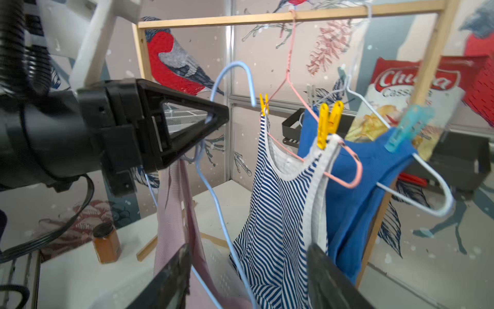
> Which direction word would mislead someone about where the yellow clothespin located at (323, 126) is relative to the teal clothespin located at (419, 115), left or right?
right
> Which side of the image centre has room free of the yellow clothespin located at (323, 126), left or right?
left
> After flipping this image so top swaps with bottom, is the teal clothespin located at (419, 115) on the left or right?
right
